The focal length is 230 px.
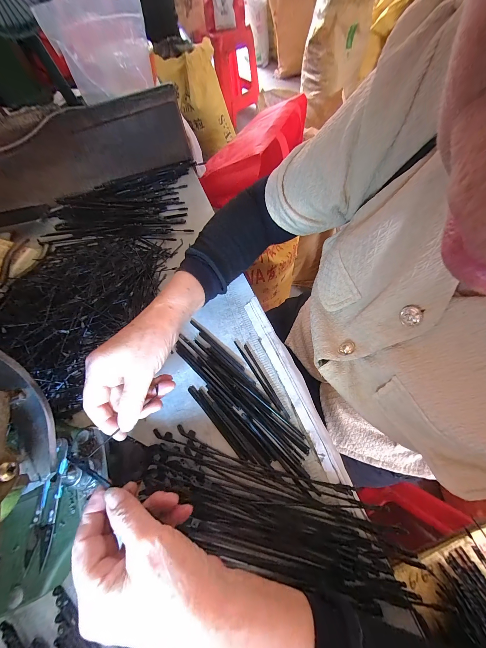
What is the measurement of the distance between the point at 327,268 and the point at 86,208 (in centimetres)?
43.9

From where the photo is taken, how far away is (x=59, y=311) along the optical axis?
11.80 inches

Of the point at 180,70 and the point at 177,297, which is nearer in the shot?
the point at 177,297

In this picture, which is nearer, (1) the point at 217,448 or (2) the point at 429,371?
(2) the point at 429,371

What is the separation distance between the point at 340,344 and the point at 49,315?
0.355 metres

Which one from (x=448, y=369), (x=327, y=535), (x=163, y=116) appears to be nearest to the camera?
(x=448, y=369)

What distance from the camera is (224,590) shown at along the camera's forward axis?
14.2 cm

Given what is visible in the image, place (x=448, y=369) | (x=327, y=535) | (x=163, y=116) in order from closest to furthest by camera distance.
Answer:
(x=448, y=369) < (x=327, y=535) < (x=163, y=116)

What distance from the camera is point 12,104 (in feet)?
1.880

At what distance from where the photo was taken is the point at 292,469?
23.1 centimetres

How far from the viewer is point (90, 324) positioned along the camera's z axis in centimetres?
31.1

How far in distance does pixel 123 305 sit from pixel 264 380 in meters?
0.220

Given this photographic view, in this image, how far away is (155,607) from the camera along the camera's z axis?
13.4 cm

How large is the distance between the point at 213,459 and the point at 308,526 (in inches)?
4.09

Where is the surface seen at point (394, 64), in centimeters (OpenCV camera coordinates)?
(10.6, -18.1, 16.3)

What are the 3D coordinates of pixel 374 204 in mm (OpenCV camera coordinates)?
(120, -109, 213)

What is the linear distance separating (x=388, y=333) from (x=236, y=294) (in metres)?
0.194

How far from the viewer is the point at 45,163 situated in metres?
0.396

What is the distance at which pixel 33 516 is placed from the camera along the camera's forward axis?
0.216m

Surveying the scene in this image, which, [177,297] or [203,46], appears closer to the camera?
[177,297]

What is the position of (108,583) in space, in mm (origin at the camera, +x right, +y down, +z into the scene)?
(-82, 159, 143)

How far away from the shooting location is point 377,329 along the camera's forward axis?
0.218 meters

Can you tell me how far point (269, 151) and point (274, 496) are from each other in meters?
0.717
